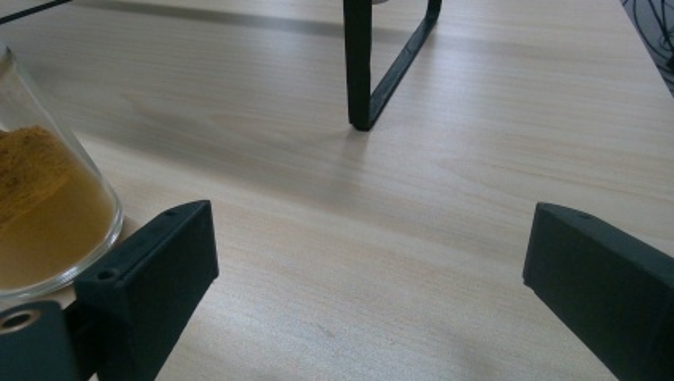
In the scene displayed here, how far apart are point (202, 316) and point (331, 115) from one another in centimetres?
18.4

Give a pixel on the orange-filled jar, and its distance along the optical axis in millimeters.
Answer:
[48,207], 156 millimeters

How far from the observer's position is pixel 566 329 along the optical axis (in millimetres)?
159

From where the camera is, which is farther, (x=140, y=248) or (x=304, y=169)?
(x=304, y=169)

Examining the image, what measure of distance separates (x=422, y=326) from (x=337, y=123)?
17.2 cm

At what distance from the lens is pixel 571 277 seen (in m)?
0.080

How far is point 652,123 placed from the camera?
26.4cm

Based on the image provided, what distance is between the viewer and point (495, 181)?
228mm

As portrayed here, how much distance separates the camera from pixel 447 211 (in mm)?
212

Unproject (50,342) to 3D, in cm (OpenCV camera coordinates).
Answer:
(-4.0, 2.1, 4.8)

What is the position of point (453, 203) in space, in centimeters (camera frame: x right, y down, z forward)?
(7.3, 0.9, 21.6)

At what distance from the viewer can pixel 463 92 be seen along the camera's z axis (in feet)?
0.996

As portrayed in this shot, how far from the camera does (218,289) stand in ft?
0.591

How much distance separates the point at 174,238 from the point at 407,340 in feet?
0.407

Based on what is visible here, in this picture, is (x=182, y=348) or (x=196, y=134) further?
(x=196, y=134)

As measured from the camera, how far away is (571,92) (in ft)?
0.977

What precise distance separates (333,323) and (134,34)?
0.448 metres

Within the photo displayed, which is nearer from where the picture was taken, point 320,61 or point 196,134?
point 196,134
